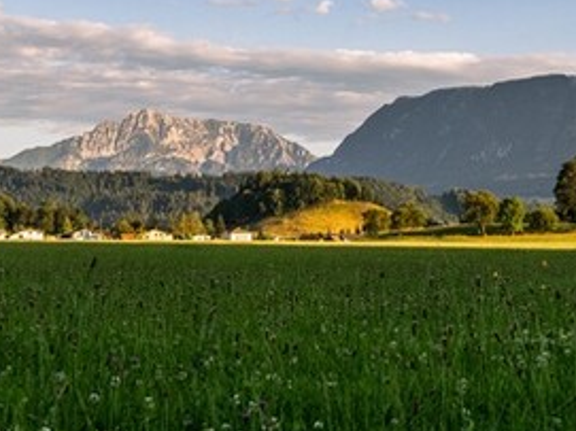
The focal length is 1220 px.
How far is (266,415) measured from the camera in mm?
4847

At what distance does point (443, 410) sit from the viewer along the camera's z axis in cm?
509

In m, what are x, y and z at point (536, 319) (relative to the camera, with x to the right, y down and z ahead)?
(2.15, 0.90, 10.49)

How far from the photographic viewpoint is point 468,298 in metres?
14.3

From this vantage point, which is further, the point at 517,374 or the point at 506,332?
the point at 506,332

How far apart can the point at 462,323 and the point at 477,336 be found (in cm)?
129

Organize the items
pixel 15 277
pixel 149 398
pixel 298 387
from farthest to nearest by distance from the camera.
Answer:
pixel 15 277 → pixel 298 387 → pixel 149 398

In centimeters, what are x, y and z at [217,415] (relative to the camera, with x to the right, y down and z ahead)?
(-29, 84, 514)

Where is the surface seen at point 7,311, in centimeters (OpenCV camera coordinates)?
(-273, 93, 1188)

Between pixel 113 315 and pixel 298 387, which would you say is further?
pixel 113 315

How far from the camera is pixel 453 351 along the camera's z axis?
7523 millimetres

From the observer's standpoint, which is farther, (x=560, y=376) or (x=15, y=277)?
(x=15, y=277)

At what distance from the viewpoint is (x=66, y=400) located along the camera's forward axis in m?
5.65

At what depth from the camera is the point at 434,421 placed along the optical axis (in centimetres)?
499

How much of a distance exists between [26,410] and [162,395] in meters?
0.67

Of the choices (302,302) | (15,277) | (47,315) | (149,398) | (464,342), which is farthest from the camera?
(15,277)

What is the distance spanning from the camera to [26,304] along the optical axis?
12993 mm

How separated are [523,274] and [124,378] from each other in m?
17.0

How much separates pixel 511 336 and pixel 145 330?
280cm

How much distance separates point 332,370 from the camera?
7.06m

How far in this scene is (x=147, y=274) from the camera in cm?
2209

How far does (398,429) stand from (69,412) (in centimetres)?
159

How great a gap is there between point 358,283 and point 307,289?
2.67 metres
